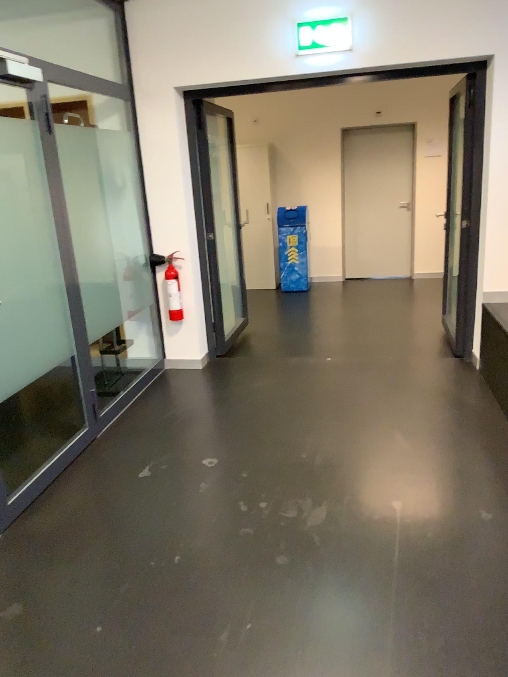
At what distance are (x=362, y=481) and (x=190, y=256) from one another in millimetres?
2219

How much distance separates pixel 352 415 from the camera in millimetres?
3396

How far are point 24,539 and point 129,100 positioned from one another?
9.68ft

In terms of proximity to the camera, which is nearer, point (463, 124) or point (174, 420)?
point (174, 420)

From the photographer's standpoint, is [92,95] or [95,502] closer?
[95,502]

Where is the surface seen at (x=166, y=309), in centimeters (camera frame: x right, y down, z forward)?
(-67, -17, 435)

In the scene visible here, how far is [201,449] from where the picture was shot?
3.12m

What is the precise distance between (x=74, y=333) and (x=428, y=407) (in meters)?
2.13

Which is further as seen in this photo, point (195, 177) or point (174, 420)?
point (195, 177)

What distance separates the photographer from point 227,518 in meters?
2.48

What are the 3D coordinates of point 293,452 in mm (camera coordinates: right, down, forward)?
(219, 650, 3014)

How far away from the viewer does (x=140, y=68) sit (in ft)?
12.8

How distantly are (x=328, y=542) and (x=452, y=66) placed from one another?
3.06 metres

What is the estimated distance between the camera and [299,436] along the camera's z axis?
10.5 ft

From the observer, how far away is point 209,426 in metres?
3.41

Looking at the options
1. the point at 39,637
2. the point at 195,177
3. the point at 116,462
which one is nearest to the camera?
the point at 39,637

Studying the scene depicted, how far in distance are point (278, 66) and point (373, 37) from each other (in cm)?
62

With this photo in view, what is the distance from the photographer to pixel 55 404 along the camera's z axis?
3.86 m

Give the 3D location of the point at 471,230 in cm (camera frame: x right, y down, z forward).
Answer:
(155, -72, 400)

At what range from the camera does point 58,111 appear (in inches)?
149

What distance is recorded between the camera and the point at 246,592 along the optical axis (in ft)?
6.64

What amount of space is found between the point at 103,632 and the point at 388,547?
1.10 metres

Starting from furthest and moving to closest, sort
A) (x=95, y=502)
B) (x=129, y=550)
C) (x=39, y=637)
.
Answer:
(x=95, y=502) → (x=129, y=550) → (x=39, y=637)
